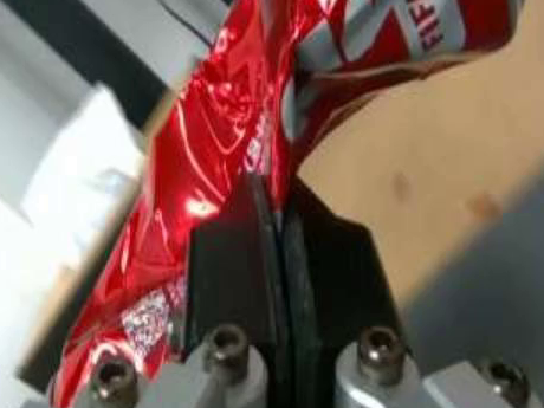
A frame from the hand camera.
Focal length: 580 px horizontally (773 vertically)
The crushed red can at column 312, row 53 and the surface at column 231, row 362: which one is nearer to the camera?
surface at column 231, row 362
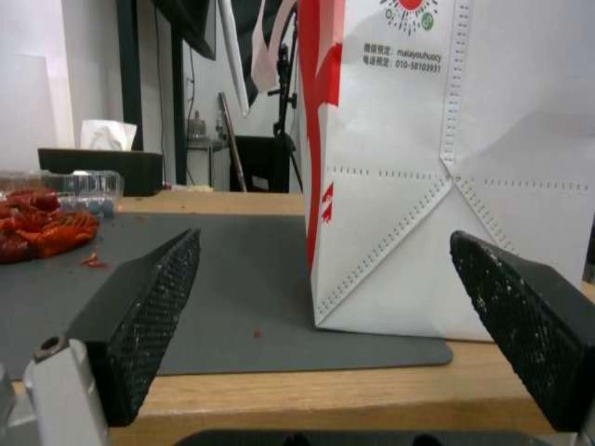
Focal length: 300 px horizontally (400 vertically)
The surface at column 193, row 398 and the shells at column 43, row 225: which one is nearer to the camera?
surface at column 193, row 398
